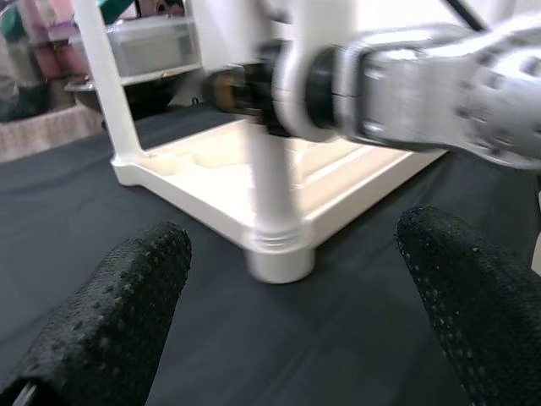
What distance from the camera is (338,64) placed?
0.177 meters

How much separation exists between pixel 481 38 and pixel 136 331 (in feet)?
0.529

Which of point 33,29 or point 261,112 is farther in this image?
point 33,29

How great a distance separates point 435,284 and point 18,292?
1.143 feet

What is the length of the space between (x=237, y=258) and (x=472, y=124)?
0.226m

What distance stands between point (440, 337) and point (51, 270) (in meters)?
0.354

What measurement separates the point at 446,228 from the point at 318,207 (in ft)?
0.800

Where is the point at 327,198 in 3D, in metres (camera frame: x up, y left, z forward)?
(0.005, -0.056, 0.350)

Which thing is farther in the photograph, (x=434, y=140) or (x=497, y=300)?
(x=434, y=140)

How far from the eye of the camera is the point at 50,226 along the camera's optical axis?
0.407 m

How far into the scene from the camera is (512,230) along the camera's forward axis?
0.329m

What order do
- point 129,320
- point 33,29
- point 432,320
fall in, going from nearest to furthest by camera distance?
point 129,320
point 432,320
point 33,29

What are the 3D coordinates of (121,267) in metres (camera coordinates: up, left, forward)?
(-0.013, 0.031, 0.071)

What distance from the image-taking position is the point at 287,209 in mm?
267

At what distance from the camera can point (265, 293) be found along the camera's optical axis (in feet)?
0.905

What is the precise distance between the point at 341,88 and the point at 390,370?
0.167 metres

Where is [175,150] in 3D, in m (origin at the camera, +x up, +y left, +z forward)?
(0.078, 0.145, 0.516)

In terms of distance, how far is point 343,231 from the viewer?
344 millimetres

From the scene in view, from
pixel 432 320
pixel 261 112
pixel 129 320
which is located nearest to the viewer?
pixel 129 320

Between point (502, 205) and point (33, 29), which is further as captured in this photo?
point (33, 29)

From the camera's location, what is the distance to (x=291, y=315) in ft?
0.830

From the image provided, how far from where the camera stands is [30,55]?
108.3 centimetres

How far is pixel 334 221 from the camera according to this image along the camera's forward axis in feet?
1.076
